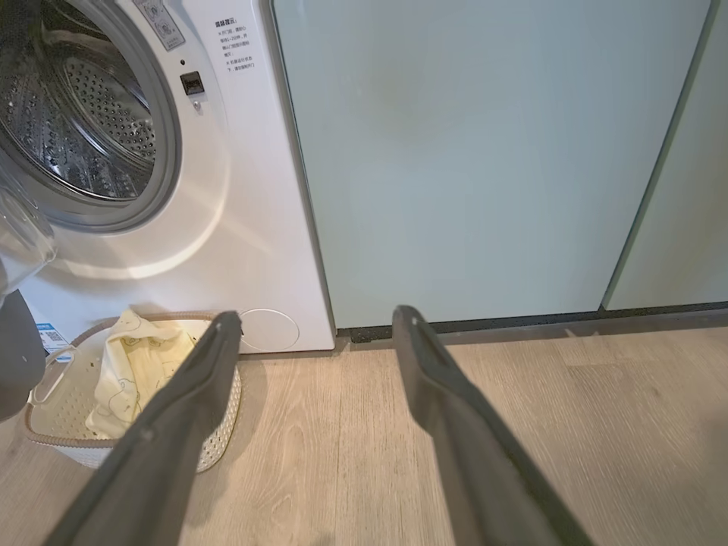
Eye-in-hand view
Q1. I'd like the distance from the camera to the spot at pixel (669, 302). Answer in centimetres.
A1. Approximately 62.3 centimetres

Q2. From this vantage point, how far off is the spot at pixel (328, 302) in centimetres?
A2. Approximately 62.3 centimetres

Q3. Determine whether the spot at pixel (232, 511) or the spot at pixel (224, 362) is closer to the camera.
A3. The spot at pixel (224, 362)

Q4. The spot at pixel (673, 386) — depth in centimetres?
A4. Approximately 61.8 centimetres

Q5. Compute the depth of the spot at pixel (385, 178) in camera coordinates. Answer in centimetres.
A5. Approximately 46.9 centimetres

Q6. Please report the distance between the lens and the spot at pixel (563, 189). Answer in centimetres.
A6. Approximately 48.9 centimetres

